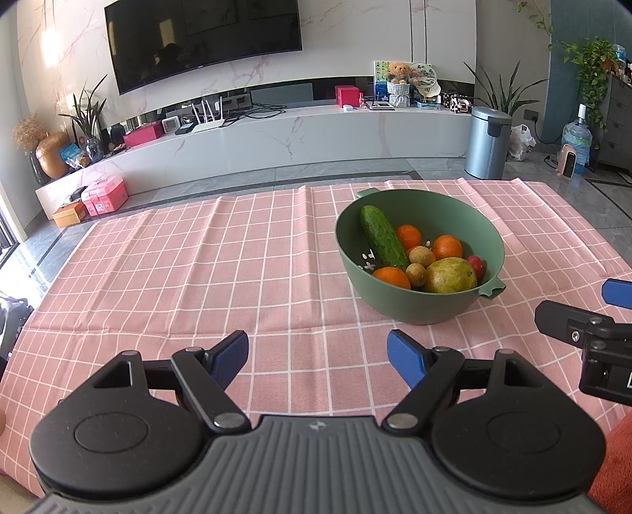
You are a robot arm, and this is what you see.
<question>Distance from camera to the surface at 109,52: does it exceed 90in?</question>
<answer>nope</answer>
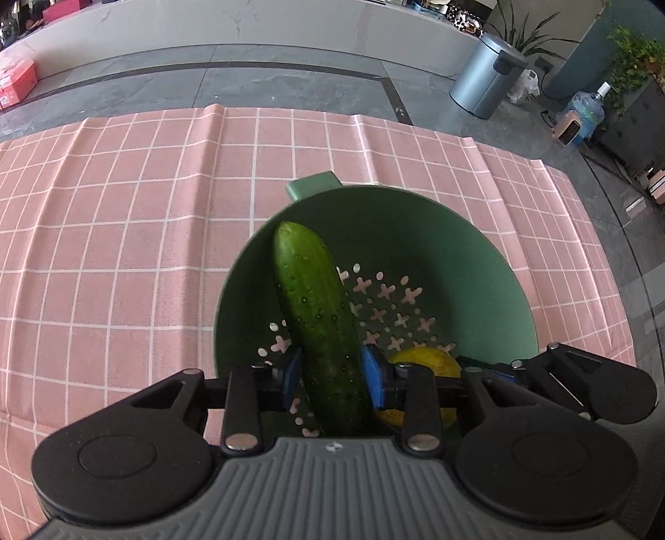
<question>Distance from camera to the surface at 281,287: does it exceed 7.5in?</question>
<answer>nope</answer>
